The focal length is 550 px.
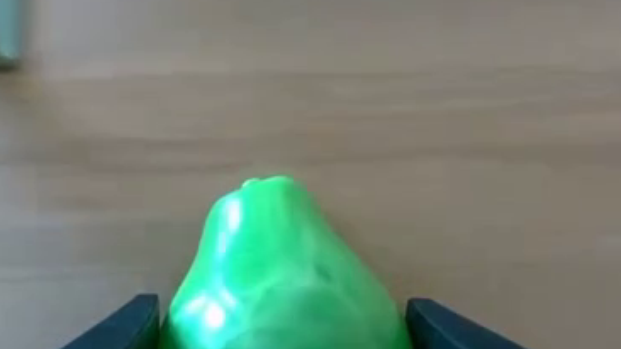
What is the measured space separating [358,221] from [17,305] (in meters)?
0.07

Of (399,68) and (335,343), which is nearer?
(335,343)

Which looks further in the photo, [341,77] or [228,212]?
[341,77]

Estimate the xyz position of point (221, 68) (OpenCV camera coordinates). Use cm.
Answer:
(-2.0, -2.4, 12.5)

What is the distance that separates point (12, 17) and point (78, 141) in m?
0.03

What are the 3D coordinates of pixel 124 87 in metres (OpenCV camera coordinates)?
(-0.042, -0.020, 0.120)

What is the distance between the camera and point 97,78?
0.12m

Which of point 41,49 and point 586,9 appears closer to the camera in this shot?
point 41,49

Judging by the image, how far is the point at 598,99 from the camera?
0.14m

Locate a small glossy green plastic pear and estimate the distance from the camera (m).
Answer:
[280,346], 0.084 m

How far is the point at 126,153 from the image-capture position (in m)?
0.12

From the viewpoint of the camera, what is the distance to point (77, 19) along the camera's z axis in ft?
0.41

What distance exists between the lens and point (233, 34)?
0.420ft

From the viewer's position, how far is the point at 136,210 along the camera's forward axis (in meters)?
0.11

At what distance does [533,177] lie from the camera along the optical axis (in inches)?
4.98

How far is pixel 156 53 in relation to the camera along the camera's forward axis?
0.407 ft

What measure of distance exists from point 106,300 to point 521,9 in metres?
0.12
